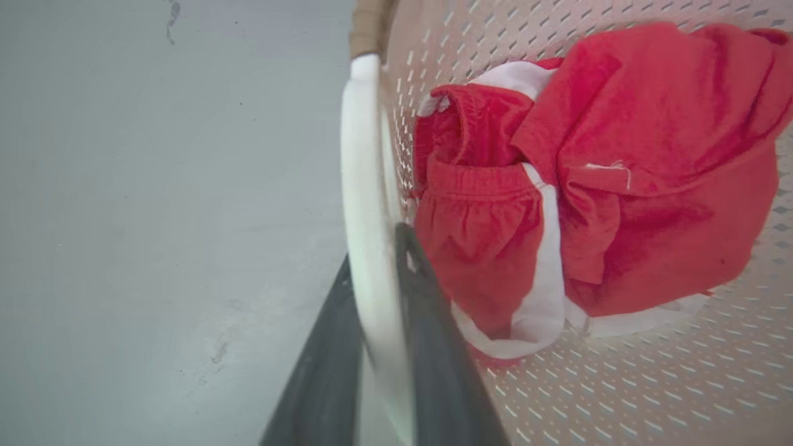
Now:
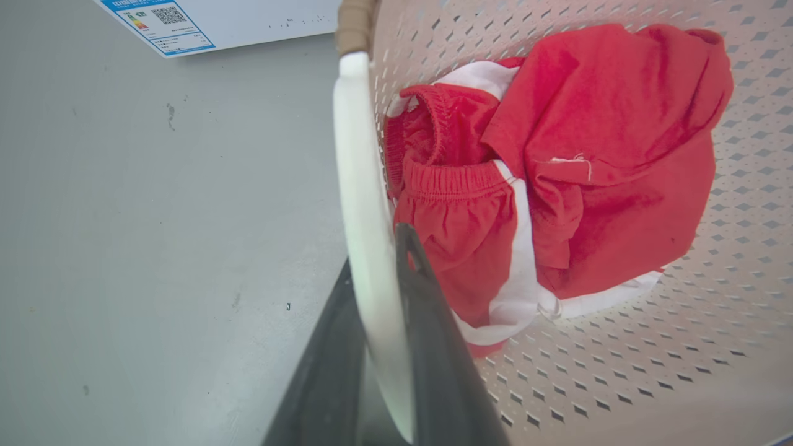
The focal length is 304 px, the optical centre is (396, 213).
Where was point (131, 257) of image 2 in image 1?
[137, 257]
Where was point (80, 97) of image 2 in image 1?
[101, 42]
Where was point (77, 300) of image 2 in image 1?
[72, 296]
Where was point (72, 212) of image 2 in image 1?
[77, 188]
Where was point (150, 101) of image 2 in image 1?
[183, 56]
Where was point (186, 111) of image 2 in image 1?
[225, 75]
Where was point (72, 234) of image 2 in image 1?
[74, 214]
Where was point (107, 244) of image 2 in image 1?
[112, 235]
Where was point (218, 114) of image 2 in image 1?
[265, 84]
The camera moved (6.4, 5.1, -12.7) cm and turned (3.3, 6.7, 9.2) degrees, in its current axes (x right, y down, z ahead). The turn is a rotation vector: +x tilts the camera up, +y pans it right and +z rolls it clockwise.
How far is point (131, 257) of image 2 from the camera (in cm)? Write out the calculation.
In image 1: (137, 257)
Lens distortion: too large to triangulate
Depth ≈ 41.1 cm
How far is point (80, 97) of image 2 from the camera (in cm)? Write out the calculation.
In image 1: (101, 42)
Lens distortion: too large to triangulate
Depth ≈ 41.9 cm
